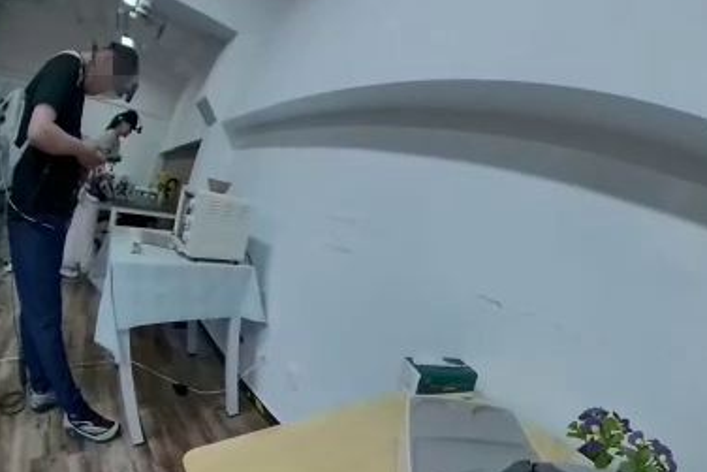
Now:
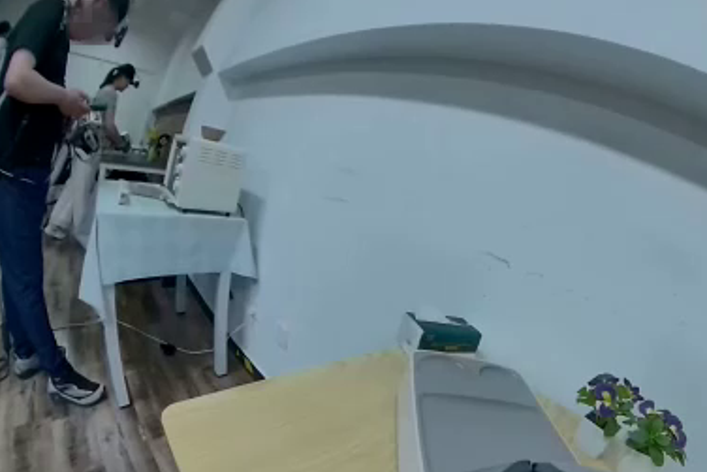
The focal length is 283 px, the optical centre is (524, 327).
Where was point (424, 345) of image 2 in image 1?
[421, 388]
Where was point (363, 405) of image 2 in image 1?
[366, 447]
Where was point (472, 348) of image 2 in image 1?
[469, 388]
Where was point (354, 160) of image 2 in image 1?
[353, 212]
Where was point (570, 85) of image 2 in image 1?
[548, 131]
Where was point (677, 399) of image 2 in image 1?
[672, 426]
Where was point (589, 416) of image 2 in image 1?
[580, 449]
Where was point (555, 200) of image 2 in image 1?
[540, 243]
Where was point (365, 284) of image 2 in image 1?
[368, 329]
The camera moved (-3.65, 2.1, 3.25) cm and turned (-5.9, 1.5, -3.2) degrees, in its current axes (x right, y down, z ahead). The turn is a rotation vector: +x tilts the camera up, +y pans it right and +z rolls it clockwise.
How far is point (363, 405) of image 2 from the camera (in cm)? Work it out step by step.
Match in image 1: (366, 447)
Lens distortion: too large to triangulate
Depth by eye ≈ 37.3 cm
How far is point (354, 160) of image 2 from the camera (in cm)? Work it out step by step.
Match in image 1: (353, 212)
Lens distortion: too large to triangulate
Depth by eye ≈ 75.4 cm
